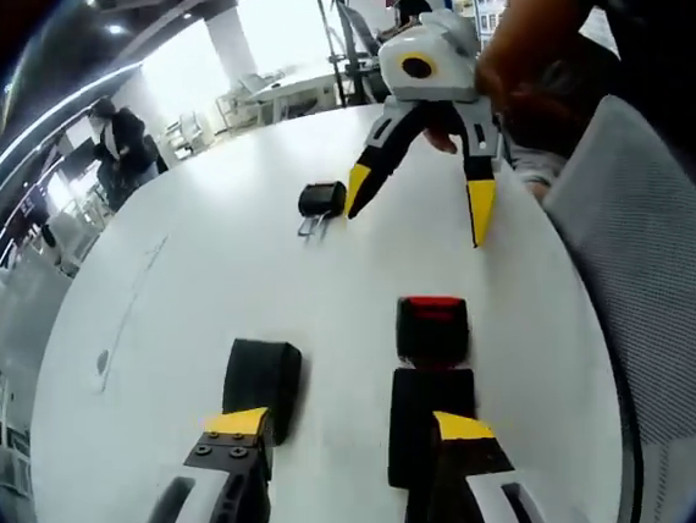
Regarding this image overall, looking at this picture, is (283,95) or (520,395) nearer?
(520,395)

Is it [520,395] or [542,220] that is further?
[542,220]

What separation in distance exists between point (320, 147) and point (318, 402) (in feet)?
1.327

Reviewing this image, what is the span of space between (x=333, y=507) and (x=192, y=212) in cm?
48.1

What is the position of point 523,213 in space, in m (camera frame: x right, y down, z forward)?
(0.190, -0.058, 0.233)

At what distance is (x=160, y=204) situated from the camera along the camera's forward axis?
0.514 meters

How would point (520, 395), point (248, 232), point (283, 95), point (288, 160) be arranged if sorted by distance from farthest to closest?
point (283, 95) > point (288, 160) > point (248, 232) > point (520, 395)

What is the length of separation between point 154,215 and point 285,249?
1.495 ft

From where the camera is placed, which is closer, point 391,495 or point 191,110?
point 391,495

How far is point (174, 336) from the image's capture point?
233 mm

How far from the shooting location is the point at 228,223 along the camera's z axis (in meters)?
0.341

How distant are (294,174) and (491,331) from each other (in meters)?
0.341

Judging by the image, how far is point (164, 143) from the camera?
3.055 metres

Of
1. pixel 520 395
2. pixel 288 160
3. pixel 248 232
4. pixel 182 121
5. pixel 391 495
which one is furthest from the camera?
pixel 182 121

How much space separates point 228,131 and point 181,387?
14.732ft

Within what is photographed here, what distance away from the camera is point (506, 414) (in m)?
0.126

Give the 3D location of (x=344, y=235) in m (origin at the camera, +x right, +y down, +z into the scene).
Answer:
(-0.003, -0.027, 0.264)

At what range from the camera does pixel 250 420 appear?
8.3 cm

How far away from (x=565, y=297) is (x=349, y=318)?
0.192 m

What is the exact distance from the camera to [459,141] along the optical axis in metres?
0.356

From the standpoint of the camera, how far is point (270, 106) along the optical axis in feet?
6.229

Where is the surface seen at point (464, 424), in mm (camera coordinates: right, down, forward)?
(47, 63, 79)

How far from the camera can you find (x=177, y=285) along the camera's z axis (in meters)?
0.287
